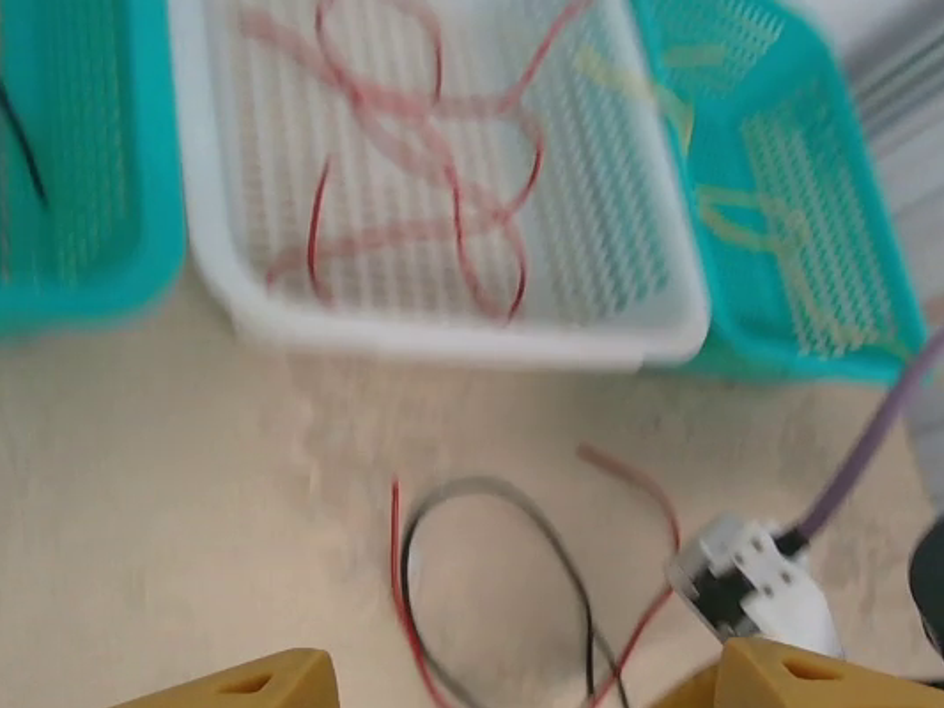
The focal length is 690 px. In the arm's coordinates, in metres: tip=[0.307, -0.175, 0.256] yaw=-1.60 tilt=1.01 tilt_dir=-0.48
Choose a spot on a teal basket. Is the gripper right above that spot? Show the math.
Teal basket: pixel (84, 257)
Going straight down, the gripper lands at: (178, 702)
Error right in the image ≈ -0.073 m
Error up in the image ≈ 0.154 m
Image right, in the arm's axes = (cos(yaw), sin(yaw)) = (cos(-1.60), sin(-1.60)) = (-0.029, -1.000)
Image up, in the arm's axes = (-sin(yaw), cos(yaw)) = (1.000, -0.029)
Move = error right × image right + error up × image up = -0.073 × (-0.029, -1.000) + 0.154 × (1.000, -0.029) = (0.156, 0.069) m
Goal = tip + move = (0.307, -0.175) + (0.156, 0.069) = (0.463, -0.106) m
Distance to move = √(0.156² + 0.069²) = 0.171 m
Lined up (within 0.02 m)? 0.171 ≥ 0.02, so no
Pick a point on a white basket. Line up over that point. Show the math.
White basket: pixel (615, 287)
Going straight down, the gripper lands at: (178, 702)
Error right in the image ≈ 0.186 m
Error up in the image ≈ 0.233 m
Image right, in the arm's axes = (cos(yaw), sin(yaw)) = (cos(-1.60), sin(-1.60)) = (-0.029, -1.000)
Image up, in the arm's axes = (-sin(yaw), cos(yaw)) = (1.000, -0.029)
Move = error right × image right + error up × image up = 0.186 × (-0.029, -1.000) + 0.233 × (1.000, -0.029) = (0.228, -0.193) m
Goal = tip + move = (0.307, -0.175) + (0.228, -0.193) = (0.535, -0.368) m
Distance to move = √(0.228² + (-0.193)²) = 0.299 m
Already lined up (within 0.02 m)? 0.299 ≥ 0.02, so no
